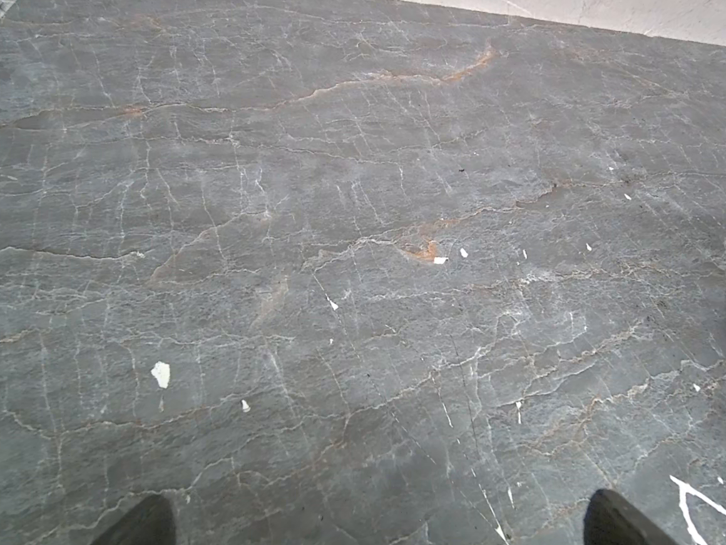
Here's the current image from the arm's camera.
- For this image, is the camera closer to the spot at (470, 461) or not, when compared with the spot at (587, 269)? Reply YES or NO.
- YES
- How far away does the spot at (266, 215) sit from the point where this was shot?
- 213 mm
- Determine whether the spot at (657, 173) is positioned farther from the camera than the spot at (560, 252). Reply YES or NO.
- YES
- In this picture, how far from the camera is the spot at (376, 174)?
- 239 mm
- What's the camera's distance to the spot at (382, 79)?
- 299 mm
